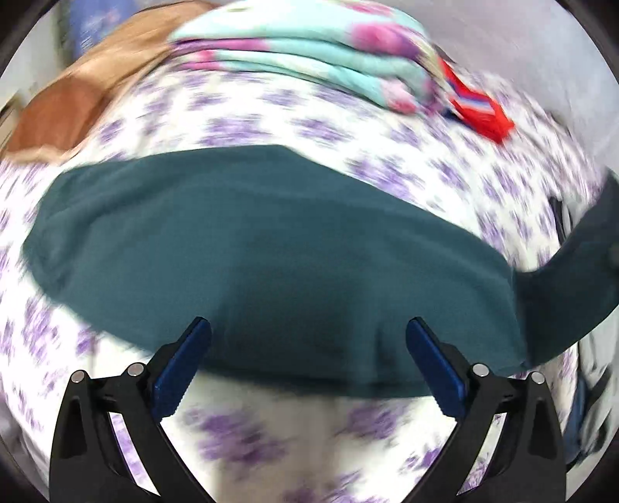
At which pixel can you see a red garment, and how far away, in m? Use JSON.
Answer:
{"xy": [480, 112], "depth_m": 0.352}

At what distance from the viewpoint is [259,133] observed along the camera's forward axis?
0.706 ft

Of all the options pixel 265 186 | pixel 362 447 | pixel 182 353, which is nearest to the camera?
pixel 182 353

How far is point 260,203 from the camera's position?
177mm

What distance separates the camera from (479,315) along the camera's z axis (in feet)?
0.554

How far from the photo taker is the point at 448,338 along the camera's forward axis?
0.511 ft

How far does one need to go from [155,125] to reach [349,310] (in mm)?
276

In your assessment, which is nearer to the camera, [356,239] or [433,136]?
[356,239]

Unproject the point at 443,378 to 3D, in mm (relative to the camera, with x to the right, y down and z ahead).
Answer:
(49, 45, 67)

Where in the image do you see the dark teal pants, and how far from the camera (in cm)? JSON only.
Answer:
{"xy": [271, 252], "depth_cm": 16.0}

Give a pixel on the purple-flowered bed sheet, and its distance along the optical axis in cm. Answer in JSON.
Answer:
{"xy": [271, 128], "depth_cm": 22.2}

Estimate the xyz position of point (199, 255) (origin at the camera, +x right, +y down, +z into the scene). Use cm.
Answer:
(-7.4, 0.1, 14.9)

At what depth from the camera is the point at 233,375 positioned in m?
0.129

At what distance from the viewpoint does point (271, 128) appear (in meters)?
0.221

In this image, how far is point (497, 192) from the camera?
272 millimetres

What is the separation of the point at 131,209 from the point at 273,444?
20.0 centimetres

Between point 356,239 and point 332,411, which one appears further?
point 356,239

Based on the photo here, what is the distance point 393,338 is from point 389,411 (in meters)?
0.054

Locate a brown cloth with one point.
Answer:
(77, 105)

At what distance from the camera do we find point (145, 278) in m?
0.137

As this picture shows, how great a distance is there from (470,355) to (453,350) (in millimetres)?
118
